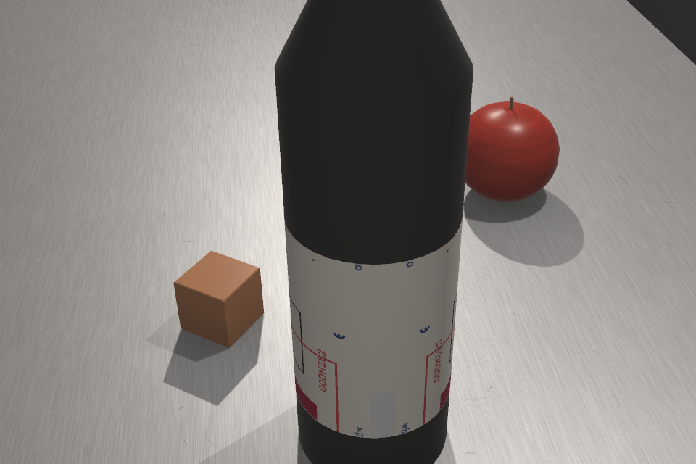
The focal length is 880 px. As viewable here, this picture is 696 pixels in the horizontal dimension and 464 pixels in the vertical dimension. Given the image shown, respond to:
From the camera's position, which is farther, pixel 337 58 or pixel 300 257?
pixel 300 257

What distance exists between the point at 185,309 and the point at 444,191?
0.834 feet

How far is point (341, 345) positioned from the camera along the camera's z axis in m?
0.434

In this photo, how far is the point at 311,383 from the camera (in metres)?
0.465

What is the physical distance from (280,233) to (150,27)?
0.461 metres

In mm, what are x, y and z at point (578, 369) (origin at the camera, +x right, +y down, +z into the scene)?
(147, 88, 564)

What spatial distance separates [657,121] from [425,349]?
19.44 inches

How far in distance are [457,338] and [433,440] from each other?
4.35 inches

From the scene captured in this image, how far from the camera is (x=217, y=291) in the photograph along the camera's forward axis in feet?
1.865

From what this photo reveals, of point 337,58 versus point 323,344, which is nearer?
point 337,58

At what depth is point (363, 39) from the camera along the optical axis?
0.353 meters

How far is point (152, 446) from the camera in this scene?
1.695 ft

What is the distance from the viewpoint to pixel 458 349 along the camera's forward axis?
58.0cm

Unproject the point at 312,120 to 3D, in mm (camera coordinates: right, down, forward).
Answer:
(-15, -46, 369)

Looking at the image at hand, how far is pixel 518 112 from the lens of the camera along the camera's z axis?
27.11 inches

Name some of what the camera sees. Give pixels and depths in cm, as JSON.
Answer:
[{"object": "cube", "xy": [219, 298], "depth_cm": 56.3}]

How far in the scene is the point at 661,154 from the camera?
783 millimetres

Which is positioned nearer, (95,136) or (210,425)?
(210,425)
